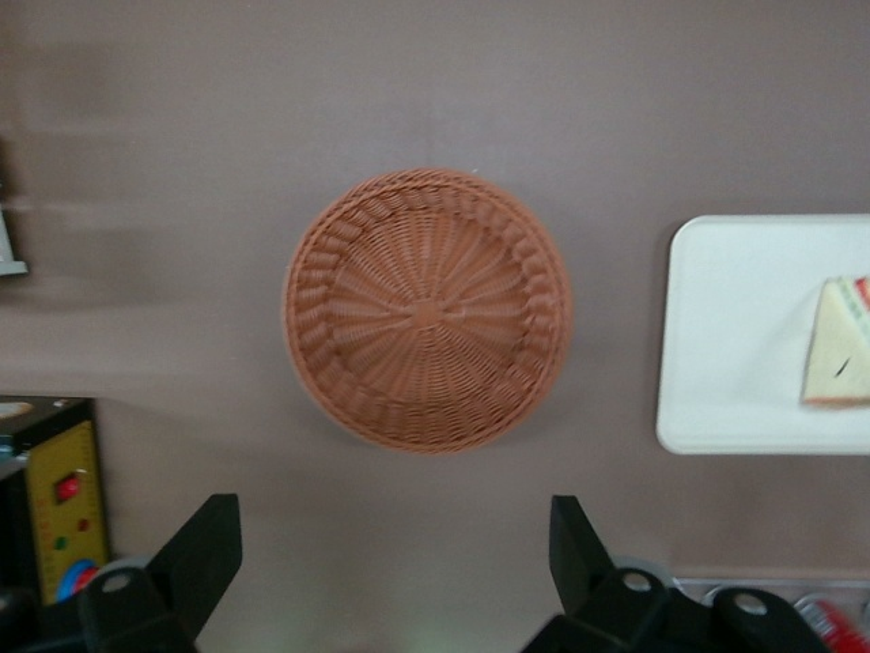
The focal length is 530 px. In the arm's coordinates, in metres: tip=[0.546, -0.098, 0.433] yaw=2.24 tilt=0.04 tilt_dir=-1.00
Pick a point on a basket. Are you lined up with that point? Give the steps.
Basket: pixel (424, 309)
Spot straight below the gripper: (439, 319)
Error right in the picture ~ -0.017 m
Error up in the picture ~ 0.011 m
Picture right, in the arm's axes = (cos(yaw), sin(yaw)) = (cos(2.24), sin(2.24)) = (-0.620, 0.784)
Picture up, in the arm's axes = (-sin(yaw), cos(yaw)) = (-0.784, -0.620)
Move = error right * picture right + error up * picture up = -0.017 * (-0.620, 0.784) + 0.011 * (-0.784, -0.620) = (0.002, -0.020) m
Target = tip + move = (0.546, -0.098) + (0.002, -0.020) = (0.548, -0.118) m
Distance to move = sqrt(0.002**2 + (-0.020)**2) = 0.02010 m
Lined up (within 0.02 m)? 0.02010 >= 0.02, so no
